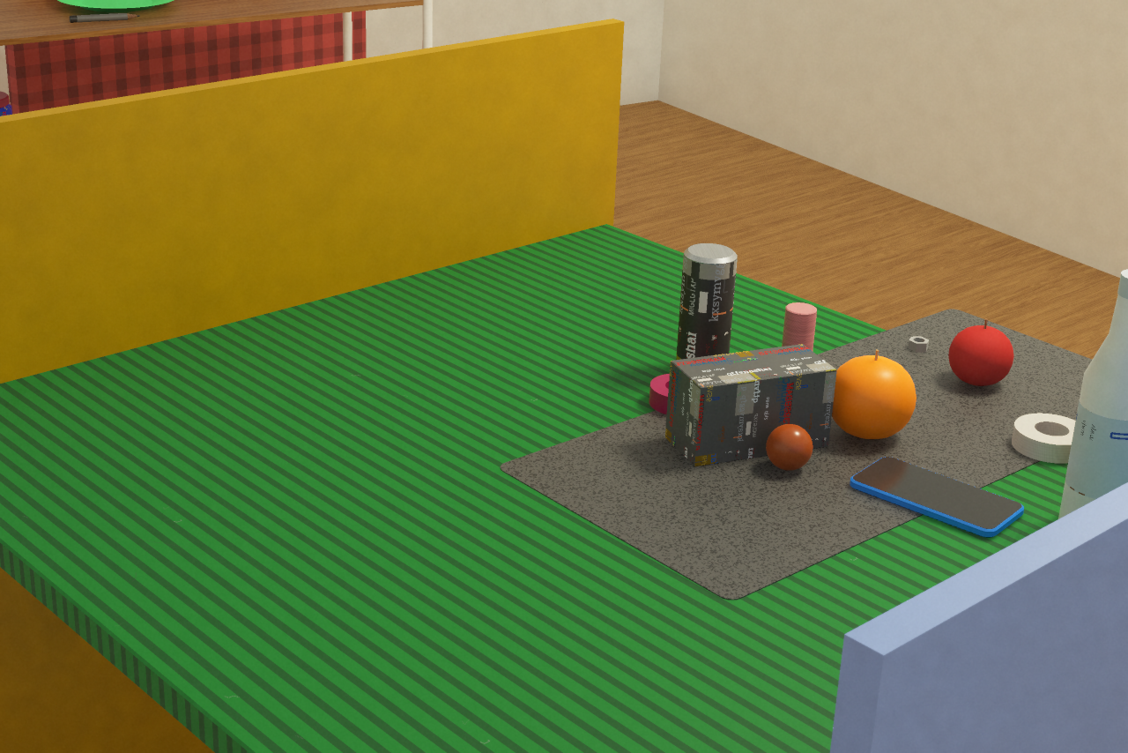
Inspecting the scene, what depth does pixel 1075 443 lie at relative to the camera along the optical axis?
1.453 metres

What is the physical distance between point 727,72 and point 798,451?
154.16 inches

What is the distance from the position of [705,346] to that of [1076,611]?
0.935 meters

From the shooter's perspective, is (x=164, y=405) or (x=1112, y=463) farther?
(x=164, y=405)

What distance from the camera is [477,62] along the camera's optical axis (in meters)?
1.949

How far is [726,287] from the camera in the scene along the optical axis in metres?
1.695

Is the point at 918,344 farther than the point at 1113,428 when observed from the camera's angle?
Yes

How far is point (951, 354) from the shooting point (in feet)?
5.727

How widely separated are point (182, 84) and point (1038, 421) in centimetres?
218.8

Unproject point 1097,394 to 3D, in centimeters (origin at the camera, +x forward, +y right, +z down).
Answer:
(141.9, 44.0, 1.5)

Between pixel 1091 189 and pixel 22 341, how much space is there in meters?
3.190

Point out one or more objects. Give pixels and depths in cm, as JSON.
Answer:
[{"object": "box", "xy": [746, 401], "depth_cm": 155.4}, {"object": "can", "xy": [706, 301], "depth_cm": 169.5}]

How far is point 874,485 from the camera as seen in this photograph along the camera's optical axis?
1.523m

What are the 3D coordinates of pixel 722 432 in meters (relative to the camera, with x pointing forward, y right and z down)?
(1.557, 0.143, 0.051)

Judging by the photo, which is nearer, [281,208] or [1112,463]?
[1112,463]

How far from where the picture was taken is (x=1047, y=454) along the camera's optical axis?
1.596 meters

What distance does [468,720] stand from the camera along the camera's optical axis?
119.1 cm

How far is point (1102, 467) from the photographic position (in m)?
1.436
